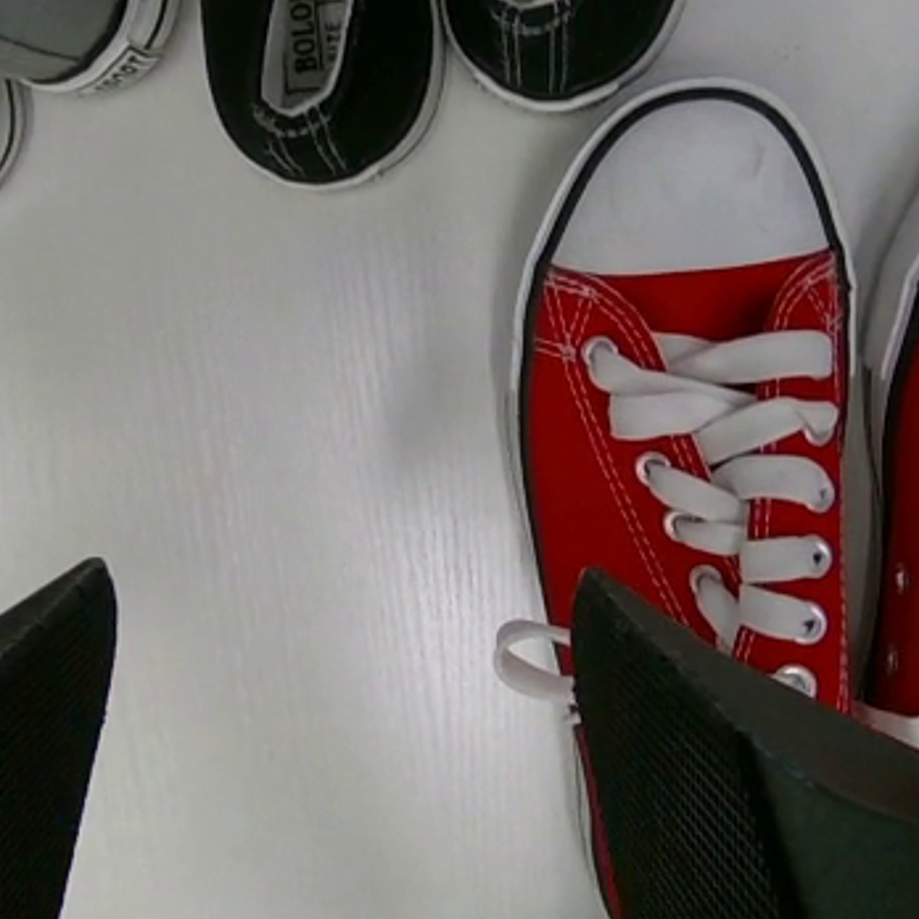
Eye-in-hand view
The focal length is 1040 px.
Taking the red sneaker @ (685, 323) as the starting point, is the black loafer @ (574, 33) up or down in the frame?
[a] down [b] up
=> b
which way must the red sneaker travel sideways to end up centred in the photo?
[a] left [b] right
=> a
Horizontally speaking, would a leftward step take the gripper away from the black loafer?
[a] Yes [b] No
=> a
